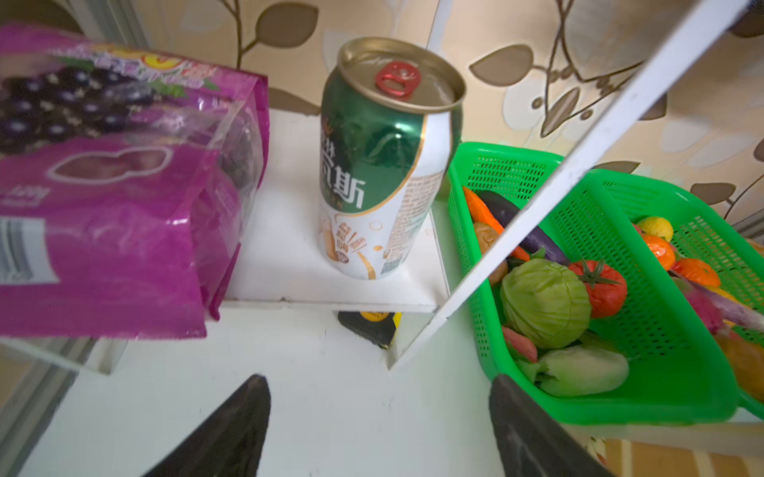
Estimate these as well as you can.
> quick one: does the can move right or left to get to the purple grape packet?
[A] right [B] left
[B] left
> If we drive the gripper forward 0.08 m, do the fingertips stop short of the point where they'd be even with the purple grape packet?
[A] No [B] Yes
[A] No
